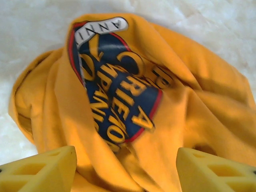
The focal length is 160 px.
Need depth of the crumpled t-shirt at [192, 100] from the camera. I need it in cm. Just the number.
15.3

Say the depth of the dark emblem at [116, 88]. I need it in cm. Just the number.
17.0

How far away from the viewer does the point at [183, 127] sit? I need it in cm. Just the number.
14.3

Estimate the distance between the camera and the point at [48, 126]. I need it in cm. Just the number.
16.2

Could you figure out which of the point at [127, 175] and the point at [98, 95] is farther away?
point at [98, 95]

